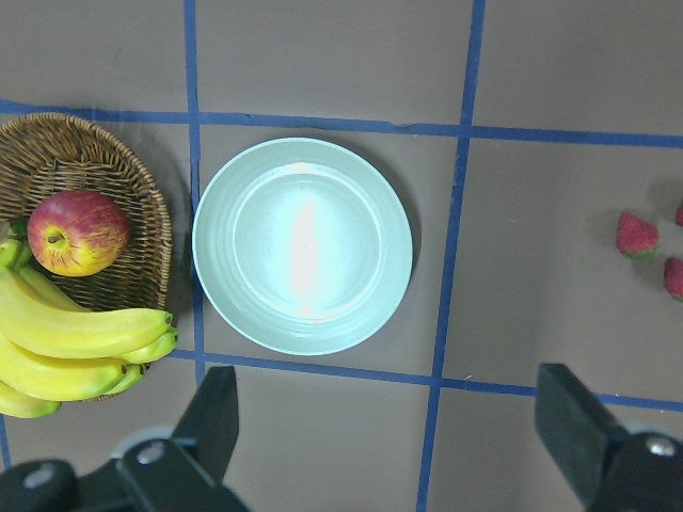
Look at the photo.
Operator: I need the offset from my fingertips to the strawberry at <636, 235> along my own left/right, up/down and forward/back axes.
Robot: right by 21.4 centimeters; up by 0.3 centimeters; forward by 25.3 centimeters
